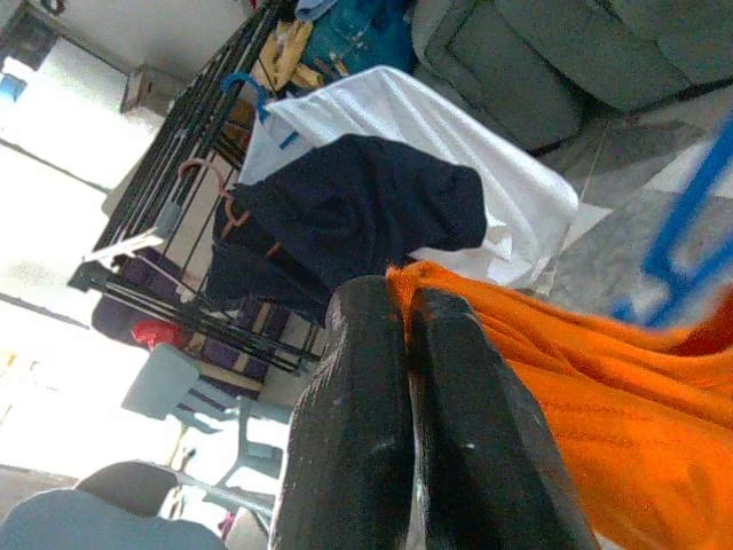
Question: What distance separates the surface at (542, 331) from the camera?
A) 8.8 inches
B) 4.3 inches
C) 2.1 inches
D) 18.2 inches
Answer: B

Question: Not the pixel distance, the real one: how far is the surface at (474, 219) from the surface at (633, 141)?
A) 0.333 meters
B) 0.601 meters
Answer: B

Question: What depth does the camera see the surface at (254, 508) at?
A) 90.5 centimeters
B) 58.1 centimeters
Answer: A

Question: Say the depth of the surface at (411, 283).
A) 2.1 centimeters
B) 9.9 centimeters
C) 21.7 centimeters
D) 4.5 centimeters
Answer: B

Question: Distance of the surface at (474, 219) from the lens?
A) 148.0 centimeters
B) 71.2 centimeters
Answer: B

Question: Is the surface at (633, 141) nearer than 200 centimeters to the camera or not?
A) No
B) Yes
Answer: B

